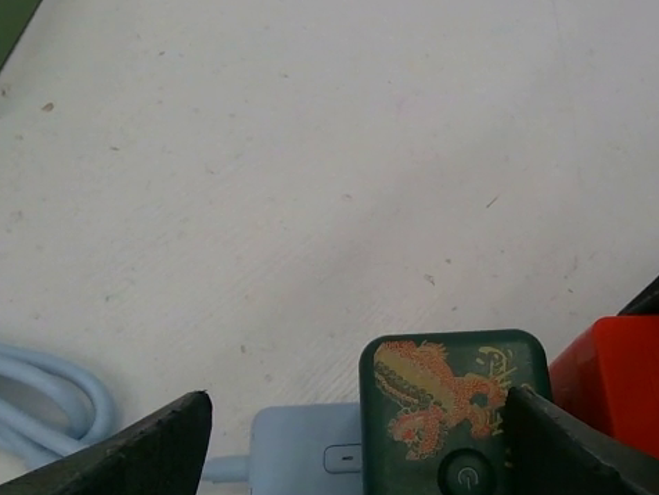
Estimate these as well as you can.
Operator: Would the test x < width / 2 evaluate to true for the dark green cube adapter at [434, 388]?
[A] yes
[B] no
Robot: B
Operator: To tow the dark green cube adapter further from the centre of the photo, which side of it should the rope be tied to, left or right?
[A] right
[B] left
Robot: A
